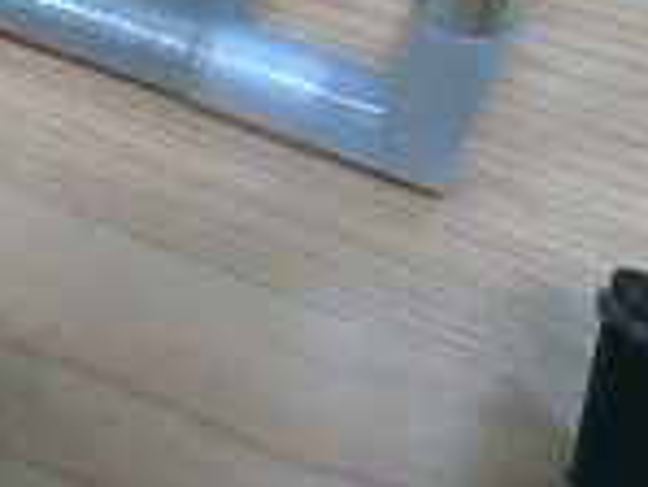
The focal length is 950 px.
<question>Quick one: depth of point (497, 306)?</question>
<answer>138 mm</answer>
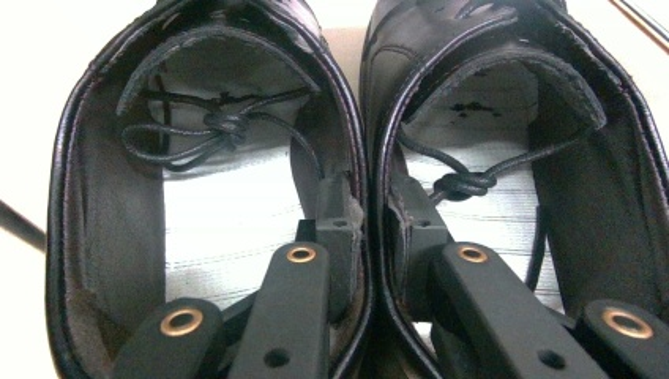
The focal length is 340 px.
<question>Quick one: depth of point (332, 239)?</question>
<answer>81 mm</answer>
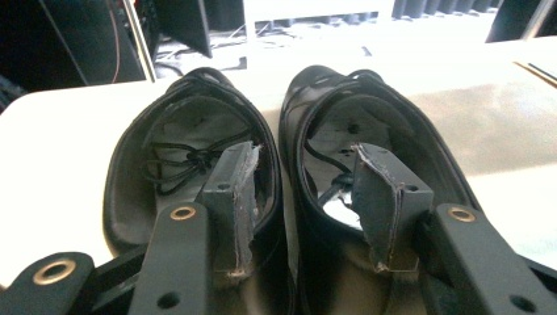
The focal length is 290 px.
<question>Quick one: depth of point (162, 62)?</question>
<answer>1508 mm</answer>
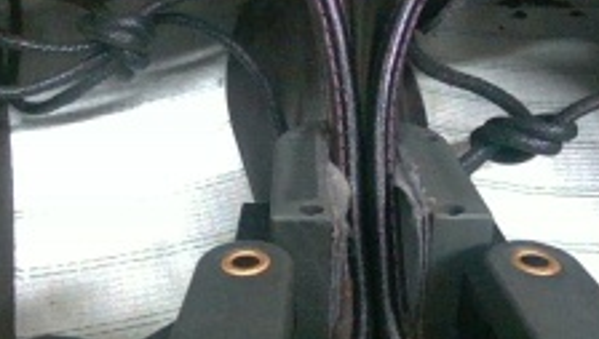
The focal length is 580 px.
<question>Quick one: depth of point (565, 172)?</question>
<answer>205 mm</answer>
